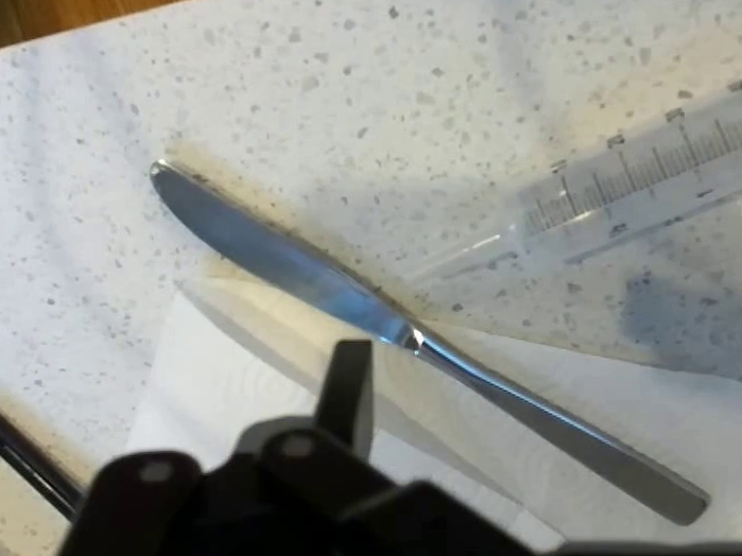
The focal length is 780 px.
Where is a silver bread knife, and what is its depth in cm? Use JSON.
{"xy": [266, 252], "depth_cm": 27.1}
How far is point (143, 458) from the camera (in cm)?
10.7
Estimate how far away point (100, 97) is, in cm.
26.7
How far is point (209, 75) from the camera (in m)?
0.257
